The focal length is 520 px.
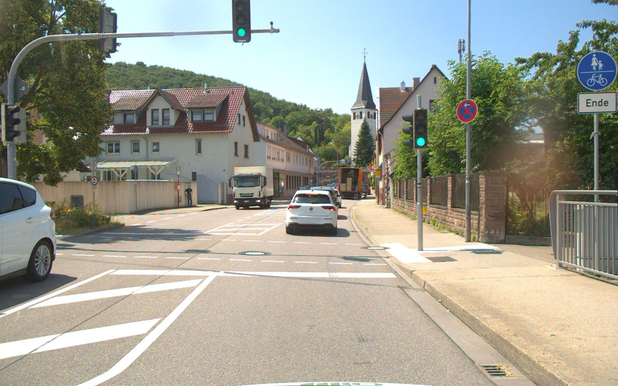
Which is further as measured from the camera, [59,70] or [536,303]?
[59,70]

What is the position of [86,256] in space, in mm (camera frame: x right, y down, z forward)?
(-4906, 1373, 11197)

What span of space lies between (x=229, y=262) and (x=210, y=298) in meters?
3.42

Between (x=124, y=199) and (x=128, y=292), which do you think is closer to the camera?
(x=128, y=292)

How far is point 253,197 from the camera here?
125ft

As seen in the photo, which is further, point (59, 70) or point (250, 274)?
point (59, 70)

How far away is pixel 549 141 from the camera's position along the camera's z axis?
1417 cm

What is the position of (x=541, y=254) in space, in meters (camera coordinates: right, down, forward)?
(4.77, 1.29, 10.89)

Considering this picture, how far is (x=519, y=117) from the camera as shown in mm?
14519

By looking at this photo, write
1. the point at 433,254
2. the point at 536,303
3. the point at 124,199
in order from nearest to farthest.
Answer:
the point at 536,303, the point at 433,254, the point at 124,199

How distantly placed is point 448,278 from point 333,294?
1.96 metres

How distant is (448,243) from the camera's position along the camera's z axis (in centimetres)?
1374

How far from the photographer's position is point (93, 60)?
1736 centimetres

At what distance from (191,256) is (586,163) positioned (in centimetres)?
969

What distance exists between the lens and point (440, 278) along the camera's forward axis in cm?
820

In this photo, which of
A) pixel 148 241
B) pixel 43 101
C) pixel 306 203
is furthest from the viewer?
pixel 43 101

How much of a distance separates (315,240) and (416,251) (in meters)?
3.80

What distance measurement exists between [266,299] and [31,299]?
10.3 feet

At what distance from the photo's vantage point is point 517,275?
328 inches

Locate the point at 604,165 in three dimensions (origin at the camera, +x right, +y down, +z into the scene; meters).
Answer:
(7.00, -0.57, 12.51)

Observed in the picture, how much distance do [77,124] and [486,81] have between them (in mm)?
14362

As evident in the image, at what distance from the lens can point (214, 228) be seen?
62.2 feet

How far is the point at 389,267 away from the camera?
10.2 metres
